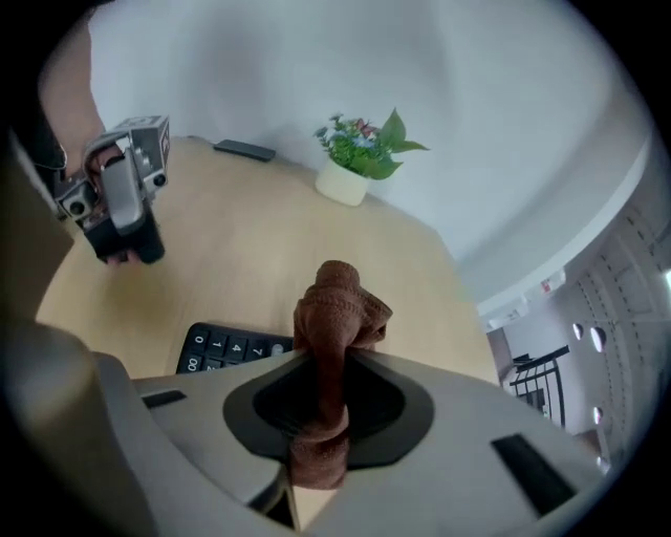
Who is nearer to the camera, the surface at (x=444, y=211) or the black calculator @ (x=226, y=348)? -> black calculator @ (x=226, y=348)
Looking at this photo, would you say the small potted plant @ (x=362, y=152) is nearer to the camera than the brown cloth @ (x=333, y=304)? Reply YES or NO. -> NO
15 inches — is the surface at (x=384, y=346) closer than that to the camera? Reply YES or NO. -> YES
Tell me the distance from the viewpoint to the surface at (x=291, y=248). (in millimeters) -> 225
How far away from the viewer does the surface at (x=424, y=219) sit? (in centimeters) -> 57.8
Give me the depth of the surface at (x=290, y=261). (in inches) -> 8.3
